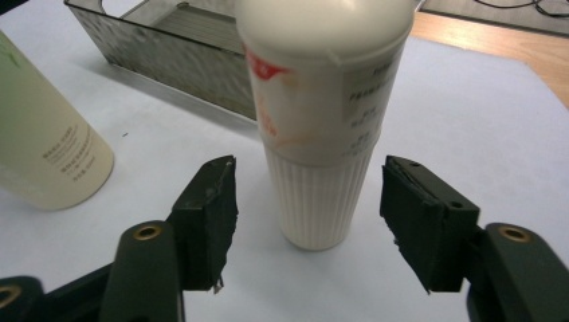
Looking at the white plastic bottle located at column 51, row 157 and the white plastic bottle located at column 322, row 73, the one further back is the white plastic bottle located at column 51, row 157.
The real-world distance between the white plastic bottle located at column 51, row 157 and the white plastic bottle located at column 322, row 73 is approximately 220 millimetres.
